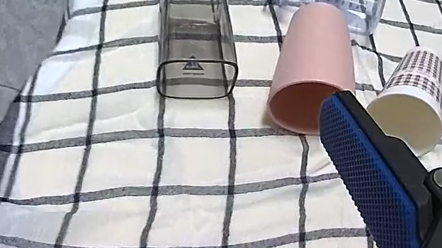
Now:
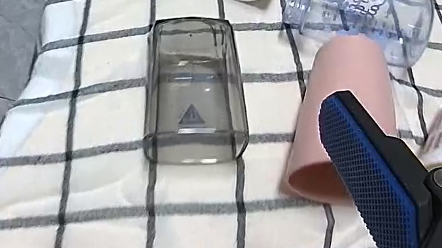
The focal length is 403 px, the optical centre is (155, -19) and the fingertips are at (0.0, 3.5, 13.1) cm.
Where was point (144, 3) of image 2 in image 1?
out of view
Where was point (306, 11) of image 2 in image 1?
out of view
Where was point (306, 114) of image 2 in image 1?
[283, 66]
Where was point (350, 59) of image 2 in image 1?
[319, 25]
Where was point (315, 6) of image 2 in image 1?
out of view
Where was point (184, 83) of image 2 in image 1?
[188, 40]
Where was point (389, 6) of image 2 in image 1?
out of view
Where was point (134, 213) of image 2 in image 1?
[147, 135]
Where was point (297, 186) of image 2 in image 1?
[278, 118]
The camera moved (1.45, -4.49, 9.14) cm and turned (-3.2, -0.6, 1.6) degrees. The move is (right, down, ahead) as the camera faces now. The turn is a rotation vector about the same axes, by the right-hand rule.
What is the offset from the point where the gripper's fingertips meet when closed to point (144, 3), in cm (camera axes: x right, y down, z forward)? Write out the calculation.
Match in image 1: out of view, so can't triangulate
Estimated depth ≈ 37.4 cm
Right of the camera = (x - centre x) * depth / focal length = (144 - 155) * 37.4 / 403 = -1.0 cm
Down from the camera = (y - centre y) * depth / focal length = (3 - (-19)) * 37.4 / 403 = 2.0 cm
Offset = (right, down, depth) - fingertips = (-1.0, 2.0, 37.4) - (0.0, 3.5, 13.1) = (-1.0, -1.5, 24.3) cm
Between the fingers? no
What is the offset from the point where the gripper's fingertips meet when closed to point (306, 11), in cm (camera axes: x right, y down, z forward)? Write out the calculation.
Match in image 1: out of view, so can't triangulate
Estimated depth ≈ 30.5 cm
Right of the camera ≈ 12.1 cm
Down from the camera ≈ 2.4 cm
Offset = (right, down, depth) - fingertips = (12.1, 2.4, 30.5) - (0.0, 3.5, 13.1) = (12.1, -1.1, 17.4) cm
Between the fingers? no
